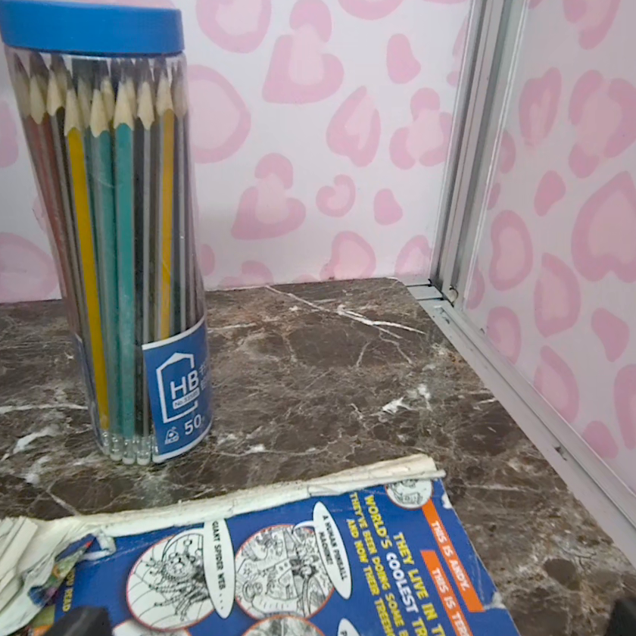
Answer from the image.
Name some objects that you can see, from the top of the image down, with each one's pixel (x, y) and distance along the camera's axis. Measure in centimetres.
- pencil: [148, 182], 21.3 cm
- pencil: [79, 185], 20.7 cm
- pencil: [189, 269], 25.2 cm
- pencil: [132, 394], 26.1 cm

